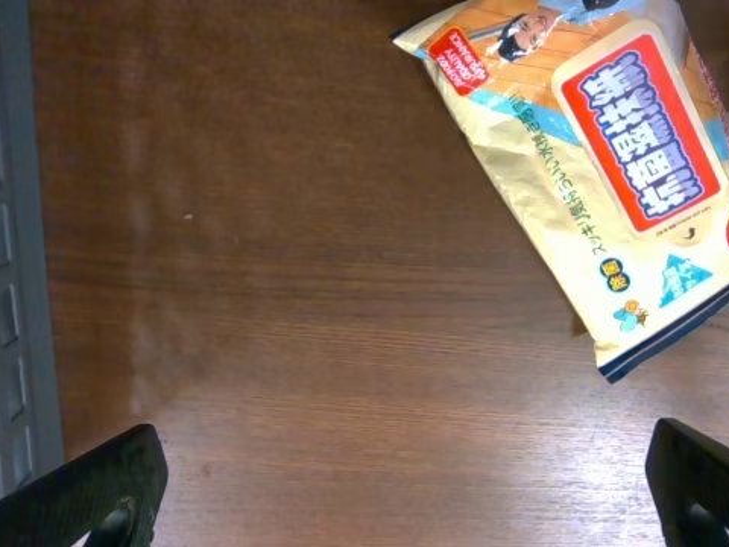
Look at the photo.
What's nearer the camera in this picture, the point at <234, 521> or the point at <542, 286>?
The point at <542, 286>.
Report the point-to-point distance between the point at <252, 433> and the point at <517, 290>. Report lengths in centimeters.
Looks like 18.2cm.
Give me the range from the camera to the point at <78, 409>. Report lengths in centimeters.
Its depth is about 30.7cm.
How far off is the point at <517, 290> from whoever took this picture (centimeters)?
Roughly 28.2cm.
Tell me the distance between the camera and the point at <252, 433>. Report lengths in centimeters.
Looks like 30.8cm.
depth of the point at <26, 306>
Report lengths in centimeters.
Roughly 27.5cm from the viewpoint.
